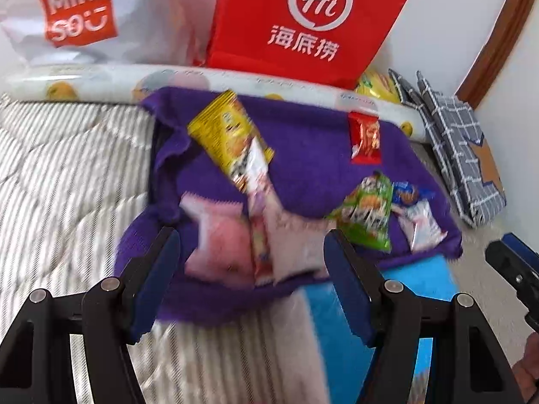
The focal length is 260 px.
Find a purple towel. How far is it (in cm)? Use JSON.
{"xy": [312, 171], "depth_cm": 28.1}
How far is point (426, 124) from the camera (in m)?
0.396
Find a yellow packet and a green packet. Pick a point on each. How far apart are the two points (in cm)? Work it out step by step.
Yellow packet: at (224, 129), depth ≈ 22.6 cm
Green packet: at (362, 216), depth ≈ 22.1 cm
Offset in the image plane ≈ 14.6 cm
Depth offset = 22.6 - 22.1 = 0.5 cm
Total distance = √(offset in the image plane² + depth offset²) = √(14.6² + 0.5²) = 14.6 cm
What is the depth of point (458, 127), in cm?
44.0
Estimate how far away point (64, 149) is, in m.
0.212
